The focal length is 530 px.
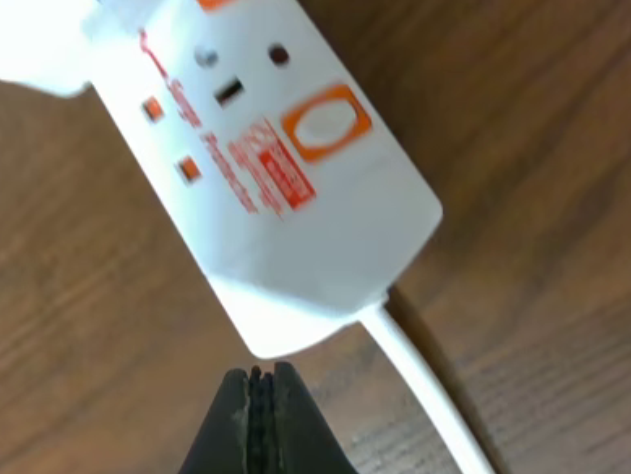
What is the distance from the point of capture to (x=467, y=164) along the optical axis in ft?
0.522

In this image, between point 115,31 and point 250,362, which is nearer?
point 115,31

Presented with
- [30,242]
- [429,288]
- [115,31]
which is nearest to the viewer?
[115,31]

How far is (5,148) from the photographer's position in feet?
0.620

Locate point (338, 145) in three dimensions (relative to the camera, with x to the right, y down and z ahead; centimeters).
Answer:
(0.6, -2.4, 14.2)

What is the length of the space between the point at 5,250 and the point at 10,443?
0.075m

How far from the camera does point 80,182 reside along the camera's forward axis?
0.600 ft

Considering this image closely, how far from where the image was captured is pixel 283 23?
14.6 cm

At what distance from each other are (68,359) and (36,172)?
0.071 m

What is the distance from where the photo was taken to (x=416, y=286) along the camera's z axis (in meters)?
0.162

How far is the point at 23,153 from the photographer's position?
0.187 metres

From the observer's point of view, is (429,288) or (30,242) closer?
(429,288)

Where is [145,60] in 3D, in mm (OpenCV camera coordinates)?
(-51, -53, 150)

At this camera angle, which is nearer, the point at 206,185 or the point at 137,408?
the point at 206,185

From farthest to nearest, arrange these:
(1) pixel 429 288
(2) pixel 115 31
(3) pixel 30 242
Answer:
(3) pixel 30 242, (1) pixel 429 288, (2) pixel 115 31

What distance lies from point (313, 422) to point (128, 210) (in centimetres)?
12.8

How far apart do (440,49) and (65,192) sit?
0.449 ft

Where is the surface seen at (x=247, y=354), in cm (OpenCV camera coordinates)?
(-2.3, 3.8, 17.2)

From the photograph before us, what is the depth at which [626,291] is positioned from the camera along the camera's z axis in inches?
6.01

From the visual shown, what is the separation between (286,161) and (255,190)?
0.038 ft

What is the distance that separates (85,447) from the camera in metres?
0.184

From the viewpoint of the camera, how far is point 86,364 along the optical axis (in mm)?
184
